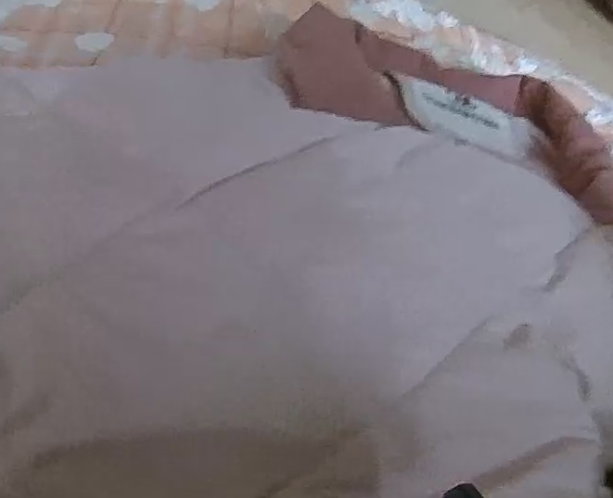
Estimate the distance from the camera to point (427, 104).
Options: 51.1 cm | 30.0 cm
30.0 cm

Distance from point (409, 274) to point (427, 104)?
Options: 18.3 cm | 9.2 cm
18.3 cm

what is distance of point (506, 484) to the camera
Options: 8.2 cm | 11.8 cm
11.8 cm

Let me know the depth of point (409, 274).
Options: 14.4 cm | 6.6 cm
14.4 cm

